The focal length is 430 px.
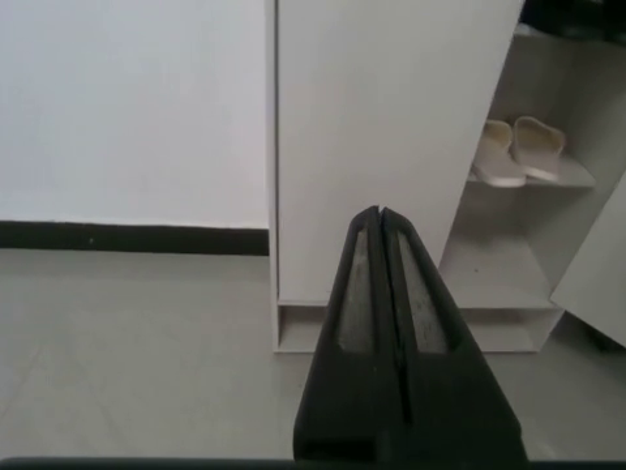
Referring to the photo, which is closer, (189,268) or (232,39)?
(232,39)

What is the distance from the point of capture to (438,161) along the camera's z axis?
1.285ft

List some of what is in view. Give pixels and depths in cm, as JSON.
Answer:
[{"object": "floor", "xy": [101, 353], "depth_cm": 57.9}]

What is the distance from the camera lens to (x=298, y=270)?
468mm

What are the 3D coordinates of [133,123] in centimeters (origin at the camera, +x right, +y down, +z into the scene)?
(-23.6, -14.8, 58.6)

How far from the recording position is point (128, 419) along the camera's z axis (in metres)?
0.517

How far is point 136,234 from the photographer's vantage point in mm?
684

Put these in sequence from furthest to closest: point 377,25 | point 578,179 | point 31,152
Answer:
point 31,152 > point 578,179 > point 377,25

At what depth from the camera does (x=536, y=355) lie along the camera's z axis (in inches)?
23.62

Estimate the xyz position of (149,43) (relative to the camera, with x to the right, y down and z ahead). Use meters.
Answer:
(-0.194, -0.228, 0.527)

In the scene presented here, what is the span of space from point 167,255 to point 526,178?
53.1 cm

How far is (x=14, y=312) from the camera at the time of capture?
624mm

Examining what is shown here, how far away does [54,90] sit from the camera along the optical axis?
562 mm

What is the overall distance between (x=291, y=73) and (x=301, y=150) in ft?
0.218

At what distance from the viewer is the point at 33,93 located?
56.4 cm

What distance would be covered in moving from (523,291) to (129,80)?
1.892 feet

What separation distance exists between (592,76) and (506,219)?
0.775 feet

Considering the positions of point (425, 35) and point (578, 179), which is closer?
point (425, 35)
